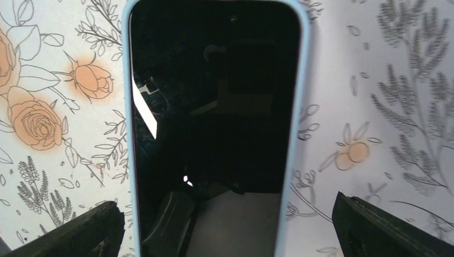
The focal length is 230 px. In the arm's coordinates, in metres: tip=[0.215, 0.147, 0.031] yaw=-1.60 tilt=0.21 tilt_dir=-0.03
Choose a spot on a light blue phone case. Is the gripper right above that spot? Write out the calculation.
Light blue phone case: pixel (287, 178)
Spot straight below the gripper: (233, 184)
Offset right in the picture ≈ 0.028 m
Offset up in the picture ≈ 0.004 m
Picture right, in the arm's axes = (cos(yaw), sin(yaw)) = (cos(-1.60), sin(-1.60)) = (-0.029, -1.000)
Picture up, in the arm's axes = (-sin(yaw), cos(yaw)) = (1.000, -0.029)
Move = offset right × picture right + offset up × picture up = 0.028 × (-0.029, -1.000) + 0.004 × (1.000, -0.029) = (0.003, -0.028) m
Target = tip + move = (0.215, 0.147) + (0.003, -0.028) = (0.218, 0.119) m
Distance to move = √(0.003² + (-0.028)²) = 0.028 m
Lined up (within 0.02 m)? 0.028 ≥ 0.02, so no
